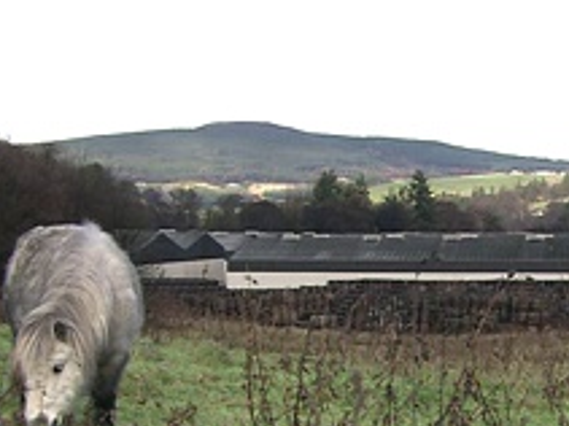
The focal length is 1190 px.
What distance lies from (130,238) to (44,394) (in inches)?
1964

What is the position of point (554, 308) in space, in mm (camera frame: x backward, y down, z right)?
(-30106, 2429, 6807)

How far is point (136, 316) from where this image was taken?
9670 mm

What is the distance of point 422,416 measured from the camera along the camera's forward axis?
34.7ft

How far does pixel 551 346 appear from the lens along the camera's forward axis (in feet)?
59.0

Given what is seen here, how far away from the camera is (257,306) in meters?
30.7

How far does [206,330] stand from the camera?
2043 centimetres

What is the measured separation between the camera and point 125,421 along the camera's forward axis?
918 cm

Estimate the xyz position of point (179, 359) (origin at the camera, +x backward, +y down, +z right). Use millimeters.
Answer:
(-14144, 1754, -1253)

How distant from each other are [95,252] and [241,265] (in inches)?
2272

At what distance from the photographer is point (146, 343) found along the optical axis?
51.3ft

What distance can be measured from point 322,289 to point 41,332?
35.9 metres

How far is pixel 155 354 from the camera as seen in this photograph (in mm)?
14386

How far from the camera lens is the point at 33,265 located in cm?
1004

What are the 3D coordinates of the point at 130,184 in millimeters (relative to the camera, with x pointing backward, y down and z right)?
(-70388, -1638, -9059)

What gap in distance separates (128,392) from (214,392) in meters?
0.98
